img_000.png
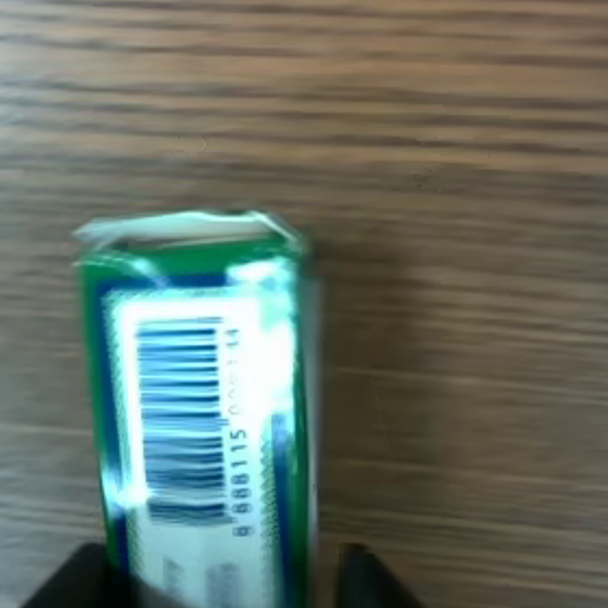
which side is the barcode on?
Left
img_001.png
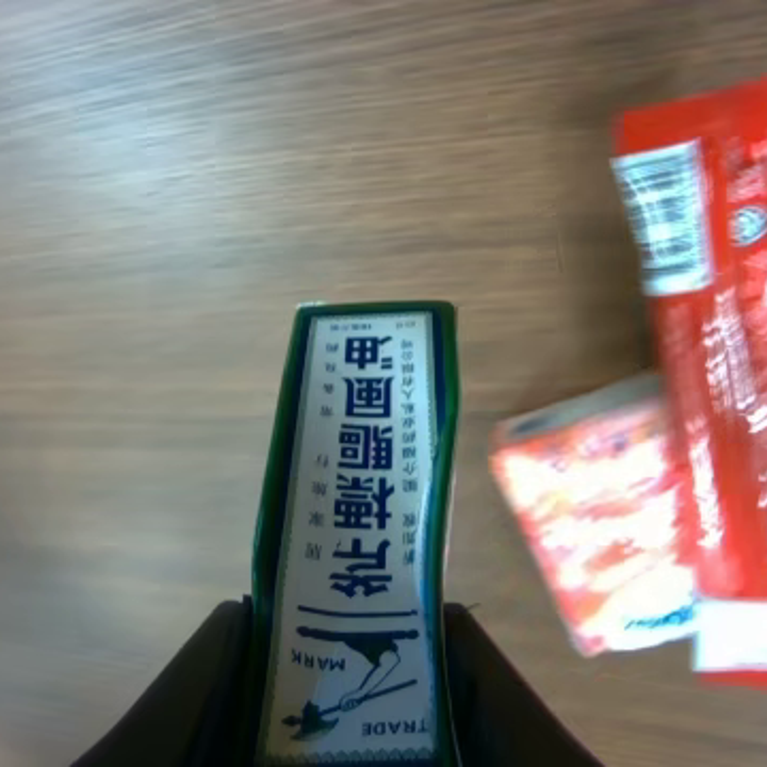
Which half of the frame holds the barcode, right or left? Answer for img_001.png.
Right
